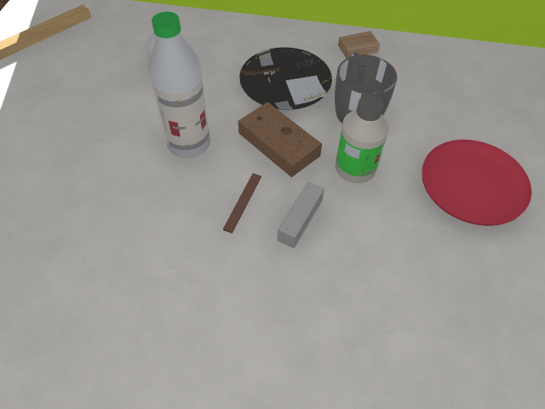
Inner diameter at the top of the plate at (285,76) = 5in
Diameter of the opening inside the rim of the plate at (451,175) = 5in
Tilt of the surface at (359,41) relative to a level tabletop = 0 deg
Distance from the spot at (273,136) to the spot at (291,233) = 6in
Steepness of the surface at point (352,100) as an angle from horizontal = 89 deg
